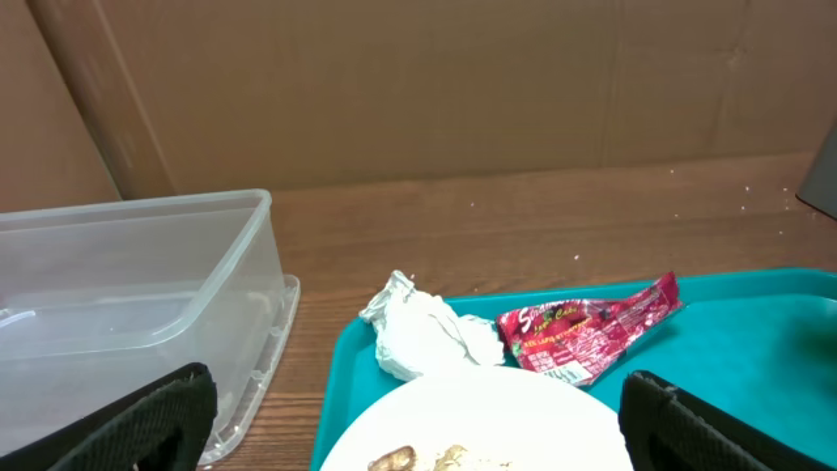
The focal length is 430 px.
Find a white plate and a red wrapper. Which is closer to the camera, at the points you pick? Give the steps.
White plate: pixel (510, 412), depth ≈ 25.5 cm
Red wrapper: pixel (568, 338), depth ≈ 30.3 cm
Compare the depths: 25.5 < 30.3
Closer: white plate
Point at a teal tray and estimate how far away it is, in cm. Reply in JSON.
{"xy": [742, 348], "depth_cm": 29.7}
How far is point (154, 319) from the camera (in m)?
0.39
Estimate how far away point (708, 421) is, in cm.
6.9
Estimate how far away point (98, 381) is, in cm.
22.7
